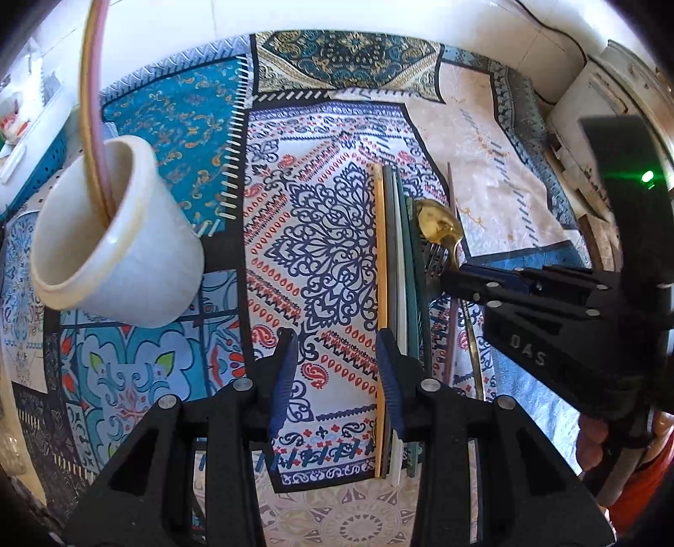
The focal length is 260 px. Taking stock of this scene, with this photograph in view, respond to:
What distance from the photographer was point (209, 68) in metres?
0.214

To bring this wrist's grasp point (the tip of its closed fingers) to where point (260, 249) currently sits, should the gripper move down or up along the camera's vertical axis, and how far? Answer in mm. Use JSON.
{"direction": "up", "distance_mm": 50}

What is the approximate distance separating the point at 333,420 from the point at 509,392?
0.463ft

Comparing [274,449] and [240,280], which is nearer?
[274,449]

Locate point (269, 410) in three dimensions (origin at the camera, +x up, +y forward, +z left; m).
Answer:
(-0.044, 0.071, 0.021)

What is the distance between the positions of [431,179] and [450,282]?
10.2 cm

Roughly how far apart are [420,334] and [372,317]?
0.115ft

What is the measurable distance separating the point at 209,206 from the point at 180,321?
0.291ft

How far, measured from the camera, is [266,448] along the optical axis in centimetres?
12.8

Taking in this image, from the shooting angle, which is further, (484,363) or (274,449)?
(484,363)

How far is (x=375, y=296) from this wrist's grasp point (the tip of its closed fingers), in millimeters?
51

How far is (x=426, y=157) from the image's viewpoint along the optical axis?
0.727 ft

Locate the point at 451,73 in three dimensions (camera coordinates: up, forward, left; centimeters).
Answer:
(27.9, 25.9, -16.1)

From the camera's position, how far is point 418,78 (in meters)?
0.267

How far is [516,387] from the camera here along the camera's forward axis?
0.159 m

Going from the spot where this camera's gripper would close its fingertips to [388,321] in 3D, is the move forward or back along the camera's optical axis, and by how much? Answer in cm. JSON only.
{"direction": "forward", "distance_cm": 3.1}

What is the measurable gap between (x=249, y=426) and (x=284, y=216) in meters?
0.147

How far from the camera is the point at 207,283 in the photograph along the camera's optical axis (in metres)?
0.158

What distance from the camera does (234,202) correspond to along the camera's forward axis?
181 mm

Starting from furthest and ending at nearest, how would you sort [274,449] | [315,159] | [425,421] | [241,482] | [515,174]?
[515,174] > [315,159] > [274,449] > [425,421] > [241,482]

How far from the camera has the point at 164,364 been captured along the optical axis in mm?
135

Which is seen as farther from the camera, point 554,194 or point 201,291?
point 554,194

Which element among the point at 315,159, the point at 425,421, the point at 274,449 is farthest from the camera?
the point at 315,159

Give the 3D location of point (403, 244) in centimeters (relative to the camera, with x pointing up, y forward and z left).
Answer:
(1.9, 18.2, -4.7)

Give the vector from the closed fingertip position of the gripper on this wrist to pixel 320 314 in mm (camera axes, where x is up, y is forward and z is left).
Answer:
(8, 32, 10)

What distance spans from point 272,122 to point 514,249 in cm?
26.1

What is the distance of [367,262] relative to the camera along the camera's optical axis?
0.178 meters
